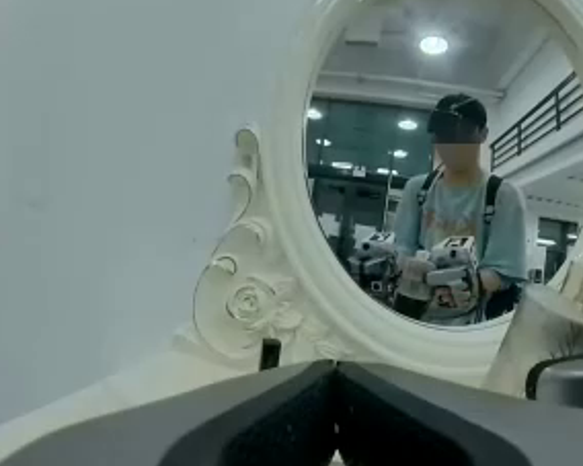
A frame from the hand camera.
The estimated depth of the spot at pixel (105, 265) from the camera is 48.4 centimeters.
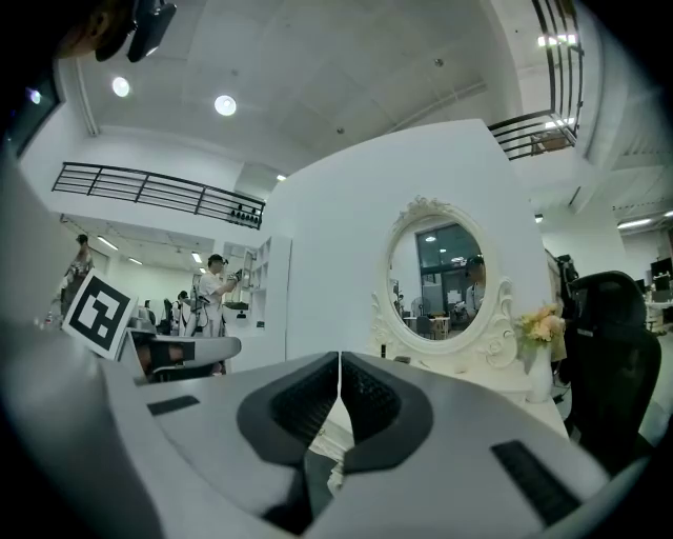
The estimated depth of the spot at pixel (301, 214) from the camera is 179.7 centimeters.
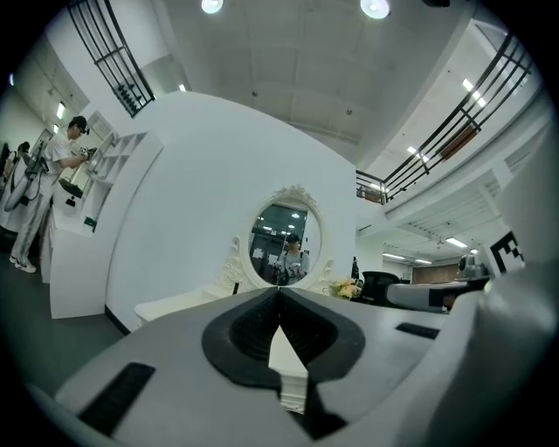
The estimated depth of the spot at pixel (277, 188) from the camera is 91.7 centimeters.
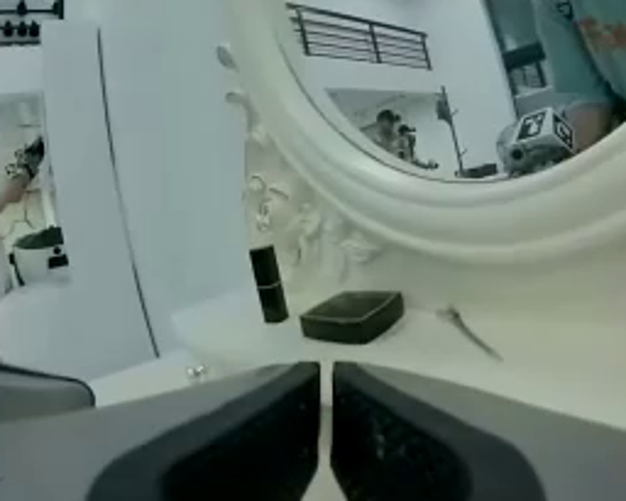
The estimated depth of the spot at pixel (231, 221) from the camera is 58.9 centimeters.
